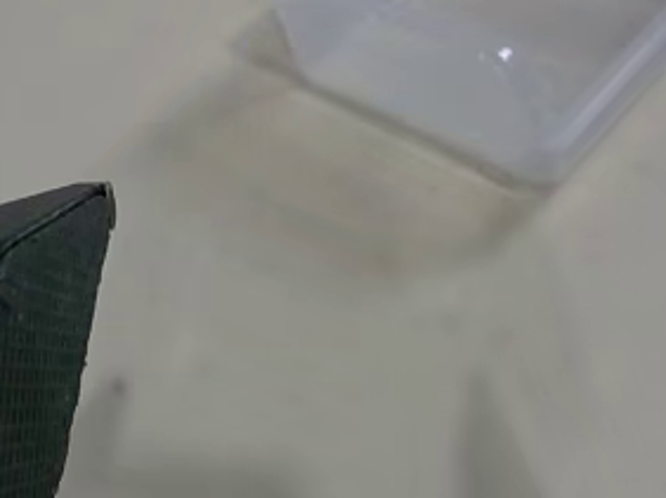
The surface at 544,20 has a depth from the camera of 27 centimeters.
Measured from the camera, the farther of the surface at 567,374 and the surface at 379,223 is the surface at 379,223.
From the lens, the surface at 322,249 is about 23 centimeters away.
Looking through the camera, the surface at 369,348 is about 21 centimeters away.
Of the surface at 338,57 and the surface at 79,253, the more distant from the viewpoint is the surface at 338,57.
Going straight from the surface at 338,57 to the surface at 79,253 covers 19 centimeters.
